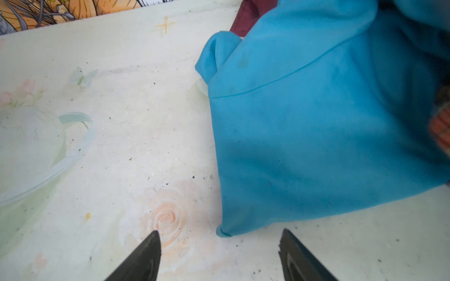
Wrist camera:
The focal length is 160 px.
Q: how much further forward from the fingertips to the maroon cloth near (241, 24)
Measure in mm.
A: 204
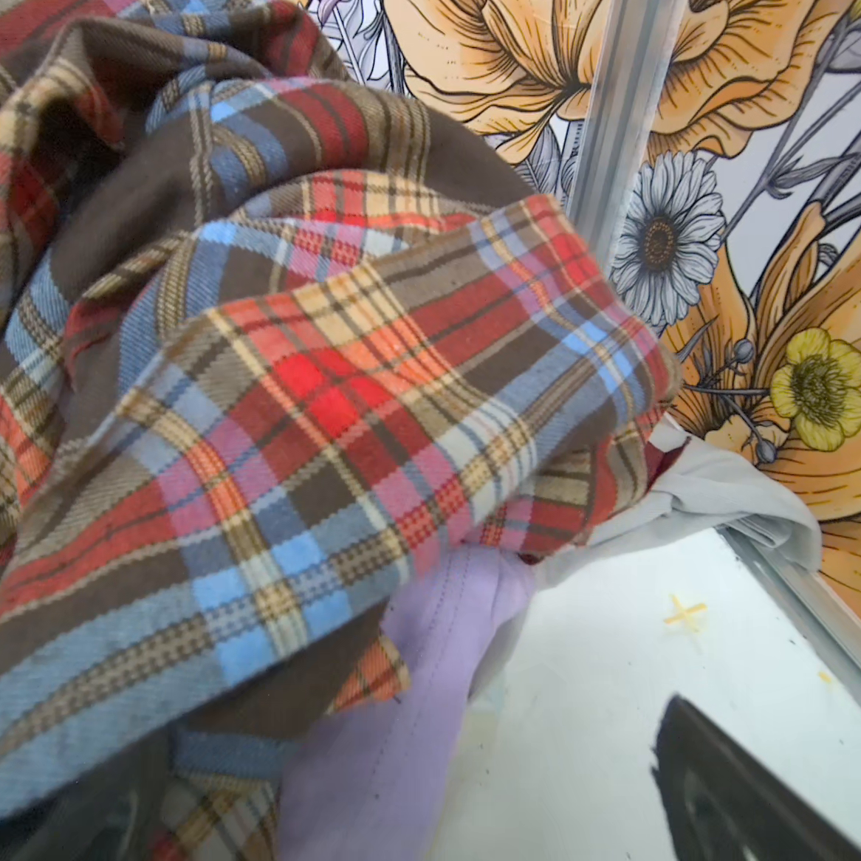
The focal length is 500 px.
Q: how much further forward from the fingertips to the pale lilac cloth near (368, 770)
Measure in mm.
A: 24
